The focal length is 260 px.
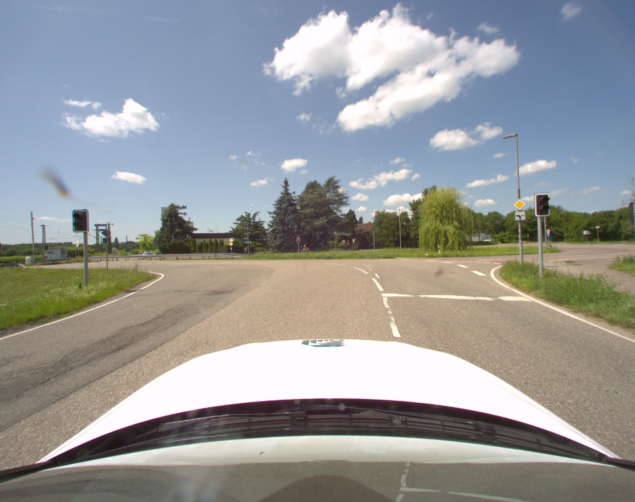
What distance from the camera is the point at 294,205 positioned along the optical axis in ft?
165

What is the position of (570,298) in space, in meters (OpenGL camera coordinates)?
(5.62, -1.03, -5.77)

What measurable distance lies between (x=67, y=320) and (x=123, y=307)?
1.15 metres

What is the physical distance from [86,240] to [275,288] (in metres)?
7.16

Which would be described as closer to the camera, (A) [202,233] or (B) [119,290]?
(B) [119,290]

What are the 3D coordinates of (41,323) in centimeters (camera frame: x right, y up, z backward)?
(-635, -162, -608)

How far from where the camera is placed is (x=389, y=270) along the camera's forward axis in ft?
43.1

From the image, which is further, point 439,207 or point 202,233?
point 202,233

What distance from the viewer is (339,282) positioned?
9.67 meters

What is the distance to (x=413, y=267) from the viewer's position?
14310mm

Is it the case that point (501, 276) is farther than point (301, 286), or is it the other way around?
point (501, 276)

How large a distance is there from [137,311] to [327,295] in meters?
4.72

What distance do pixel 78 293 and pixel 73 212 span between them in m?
2.87

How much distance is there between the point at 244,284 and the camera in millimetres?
9870

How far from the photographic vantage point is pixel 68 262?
3871 cm

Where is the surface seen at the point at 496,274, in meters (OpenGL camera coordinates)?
(7.51, -0.96, -10.84)

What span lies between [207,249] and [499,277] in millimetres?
45265

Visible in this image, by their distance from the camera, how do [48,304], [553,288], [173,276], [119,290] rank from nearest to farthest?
1. [553,288]
2. [48,304]
3. [119,290]
4. [173,276]

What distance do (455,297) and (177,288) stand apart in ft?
29.8

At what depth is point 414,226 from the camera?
68.1 meters

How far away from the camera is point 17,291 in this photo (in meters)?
10.8

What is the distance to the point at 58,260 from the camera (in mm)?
38607

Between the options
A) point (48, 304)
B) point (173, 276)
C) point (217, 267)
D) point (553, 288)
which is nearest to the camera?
point (553, 288)
